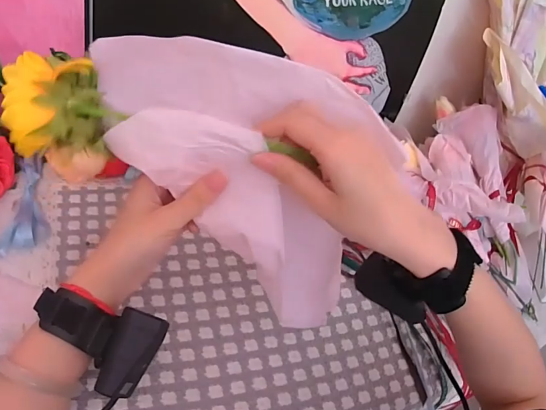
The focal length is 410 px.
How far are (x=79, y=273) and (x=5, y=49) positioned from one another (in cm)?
28.9

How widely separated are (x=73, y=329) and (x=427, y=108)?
604mm

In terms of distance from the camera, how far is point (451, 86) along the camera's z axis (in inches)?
24.23

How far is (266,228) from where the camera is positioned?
0.945 ft

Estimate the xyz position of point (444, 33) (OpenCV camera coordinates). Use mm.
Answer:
(274, -239, 530)

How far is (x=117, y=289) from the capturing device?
286 mm

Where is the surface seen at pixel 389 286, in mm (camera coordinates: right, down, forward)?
(94, 61, 304)

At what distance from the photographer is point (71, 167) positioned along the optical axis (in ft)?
0.895

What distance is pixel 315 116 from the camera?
27.0cm

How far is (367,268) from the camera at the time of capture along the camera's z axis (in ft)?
1.027

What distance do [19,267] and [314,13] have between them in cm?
43.8

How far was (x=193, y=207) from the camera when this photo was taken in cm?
28.9

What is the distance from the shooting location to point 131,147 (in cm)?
26.8

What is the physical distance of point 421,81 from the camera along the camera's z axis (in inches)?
23.09

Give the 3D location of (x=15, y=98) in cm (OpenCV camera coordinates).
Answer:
(-16.8, -7.3, 22.5)
